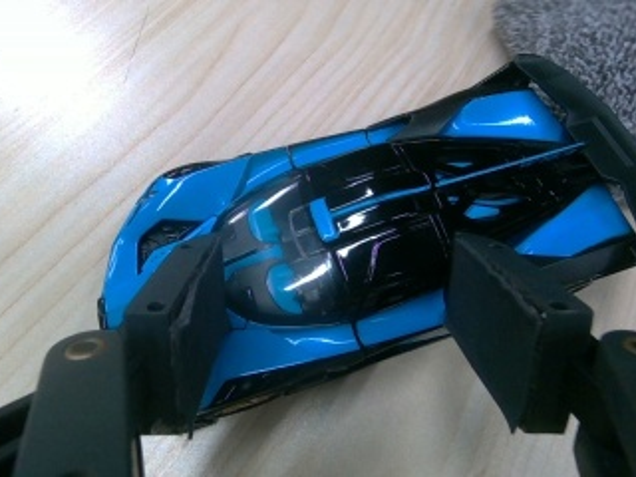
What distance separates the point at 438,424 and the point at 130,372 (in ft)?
0.289

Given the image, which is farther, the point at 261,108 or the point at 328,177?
the point at 261,108

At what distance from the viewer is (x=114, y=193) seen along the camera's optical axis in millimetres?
146

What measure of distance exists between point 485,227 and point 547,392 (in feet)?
0.136

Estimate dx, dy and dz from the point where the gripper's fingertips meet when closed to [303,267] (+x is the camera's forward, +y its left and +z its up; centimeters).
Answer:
(-2.3, 0.7, 0.1)

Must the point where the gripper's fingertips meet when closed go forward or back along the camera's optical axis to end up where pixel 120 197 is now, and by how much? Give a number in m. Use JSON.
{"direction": "forward", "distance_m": 0.031}

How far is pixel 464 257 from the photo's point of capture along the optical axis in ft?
0.282

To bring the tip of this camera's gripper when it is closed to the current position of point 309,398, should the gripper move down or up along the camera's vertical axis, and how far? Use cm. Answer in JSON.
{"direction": "down", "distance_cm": 3.7}

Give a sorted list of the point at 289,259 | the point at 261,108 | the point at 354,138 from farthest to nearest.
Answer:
the point at 261,108 → the point at 354,138 → the point at 289,259

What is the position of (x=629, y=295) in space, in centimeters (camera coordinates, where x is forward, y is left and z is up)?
(13.7, -9.5, -1.7)

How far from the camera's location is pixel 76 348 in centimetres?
6.3

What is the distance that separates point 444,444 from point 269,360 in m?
0.061

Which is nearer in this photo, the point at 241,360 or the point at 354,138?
the point at 241,360

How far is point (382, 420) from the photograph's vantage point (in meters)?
0.118

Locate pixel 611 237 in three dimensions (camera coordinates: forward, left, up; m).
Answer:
(0.111, -0.073, 0.000)

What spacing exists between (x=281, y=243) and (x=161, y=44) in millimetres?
130

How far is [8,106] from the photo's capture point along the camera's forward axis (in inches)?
6.33

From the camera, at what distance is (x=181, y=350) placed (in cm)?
6.8

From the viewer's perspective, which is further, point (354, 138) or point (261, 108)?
point (261, 108)

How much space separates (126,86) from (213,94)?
36mm

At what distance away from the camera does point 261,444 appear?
114 mm

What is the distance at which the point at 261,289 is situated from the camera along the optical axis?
0.091 meters

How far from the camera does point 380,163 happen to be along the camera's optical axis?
102 millimetres

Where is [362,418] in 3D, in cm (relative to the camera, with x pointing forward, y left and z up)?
(11.8, -1.2, -4.9)

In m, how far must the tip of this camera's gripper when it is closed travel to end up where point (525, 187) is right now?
0.056

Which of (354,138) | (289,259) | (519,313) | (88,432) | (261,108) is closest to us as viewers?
(88,432)

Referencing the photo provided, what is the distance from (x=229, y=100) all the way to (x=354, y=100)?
48 millimetres
